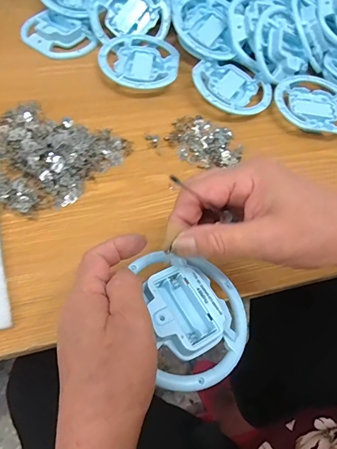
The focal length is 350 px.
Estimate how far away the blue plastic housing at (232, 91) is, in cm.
43.9
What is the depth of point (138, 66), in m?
0.436
